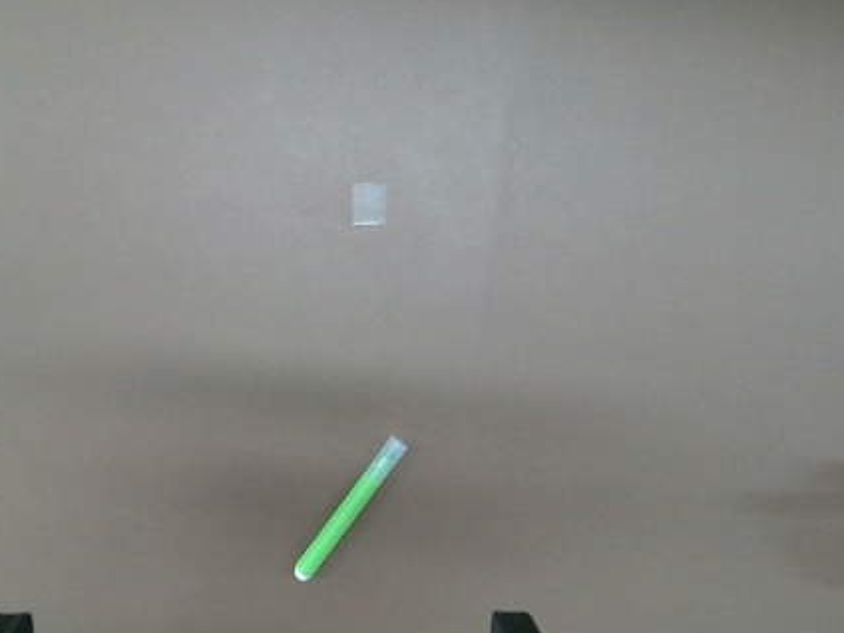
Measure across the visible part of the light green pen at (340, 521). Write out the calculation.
Actual size ~ 13.3 cm
Opposite edges: (299, 577), (401, 440)
Apparent size = sqrt((401 - 299)**2 + (577 - 440)**2) = 171 px
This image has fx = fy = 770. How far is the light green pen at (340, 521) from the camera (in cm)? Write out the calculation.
Depth = focal length * actual size / apparent size = 770 * 13.3 / 171 = 59.9 cm
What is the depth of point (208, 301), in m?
0.579
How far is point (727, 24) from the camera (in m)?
0.520
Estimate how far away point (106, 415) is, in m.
0.598
